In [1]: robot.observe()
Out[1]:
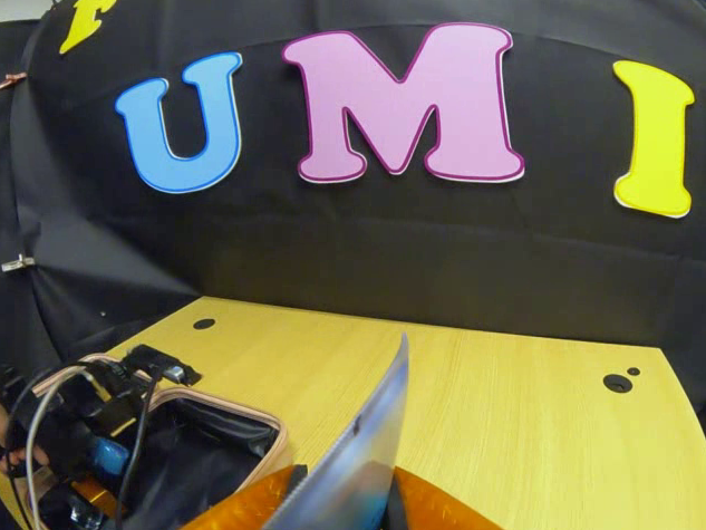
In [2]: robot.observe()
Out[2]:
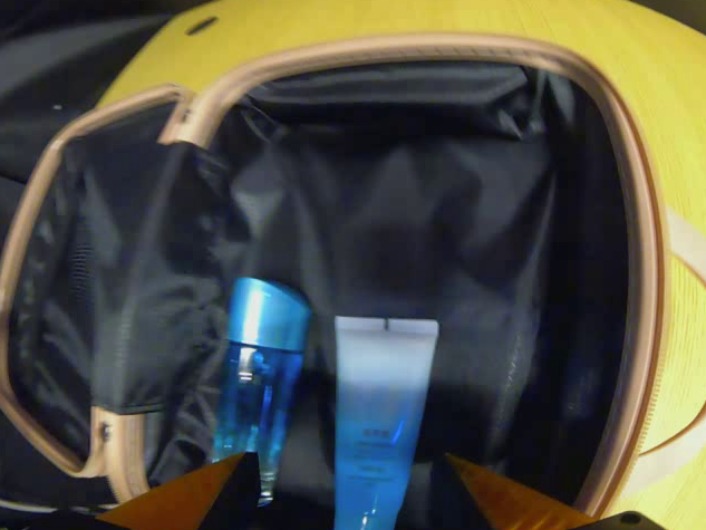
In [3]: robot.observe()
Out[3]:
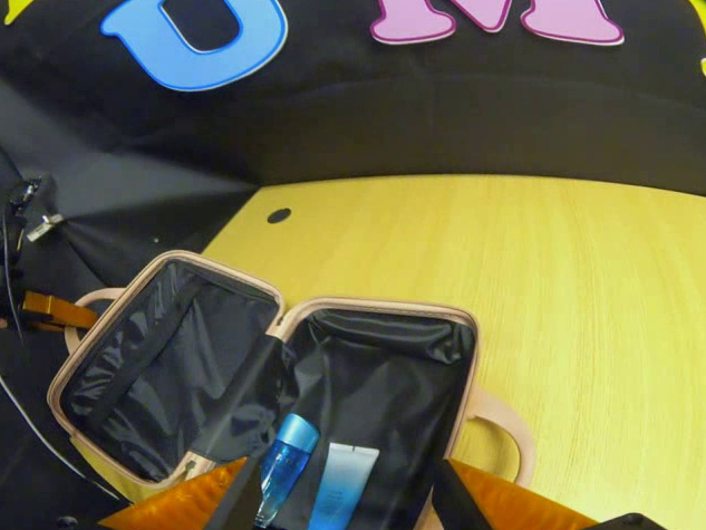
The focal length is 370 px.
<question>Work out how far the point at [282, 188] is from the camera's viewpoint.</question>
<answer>Somewhere near 857 mm.</answer>
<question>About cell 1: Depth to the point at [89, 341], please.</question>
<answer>784 mm, roughly.</answer>
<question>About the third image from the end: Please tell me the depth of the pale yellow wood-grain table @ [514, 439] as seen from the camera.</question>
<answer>About 393 mm.</answer>
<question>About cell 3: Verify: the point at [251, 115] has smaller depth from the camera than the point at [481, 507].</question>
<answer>No.</answer>
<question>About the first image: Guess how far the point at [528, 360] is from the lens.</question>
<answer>About 565 mm.</answer>
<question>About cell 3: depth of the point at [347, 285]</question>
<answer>It's about 558 mm away.</answer>
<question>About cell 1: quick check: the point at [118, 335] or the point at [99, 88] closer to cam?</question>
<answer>Should be the point at [99, 88].</answer>
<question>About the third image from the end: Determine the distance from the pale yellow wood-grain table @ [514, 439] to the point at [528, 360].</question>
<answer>209 mm</answer>
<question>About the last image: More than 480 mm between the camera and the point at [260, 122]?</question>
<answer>Yes.</answer>
